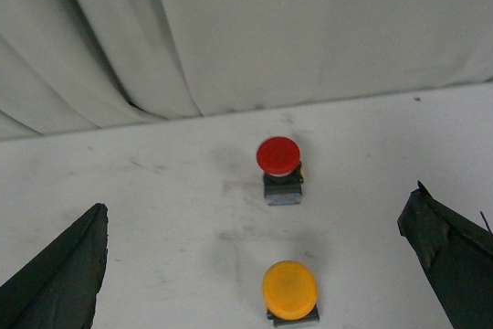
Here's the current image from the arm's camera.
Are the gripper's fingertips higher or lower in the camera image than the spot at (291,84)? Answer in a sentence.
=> The gripper's fingertips are lower in the camera image.
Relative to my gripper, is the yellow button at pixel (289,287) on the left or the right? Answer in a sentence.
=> The yellow button at pixel (289,287) lies to the gripper's right.
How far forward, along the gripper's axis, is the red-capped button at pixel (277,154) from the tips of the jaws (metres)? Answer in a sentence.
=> The along-axis distance from the fingertips to the red-capped button at pixel (277,154) works out to 0.183 m.
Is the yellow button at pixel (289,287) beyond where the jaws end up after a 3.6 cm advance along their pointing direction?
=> Yes.
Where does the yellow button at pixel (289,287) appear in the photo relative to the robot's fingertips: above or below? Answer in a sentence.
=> The yellow button at pixel (289,287) appears below the robot's fingertips in the photo.
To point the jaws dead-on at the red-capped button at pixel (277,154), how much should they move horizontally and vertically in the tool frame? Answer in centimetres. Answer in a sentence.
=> The in-plane displacement from the gripper axis to the red-capped button at pixel (277,154) amounts to 4.8 cm right and 11.1 cm down.
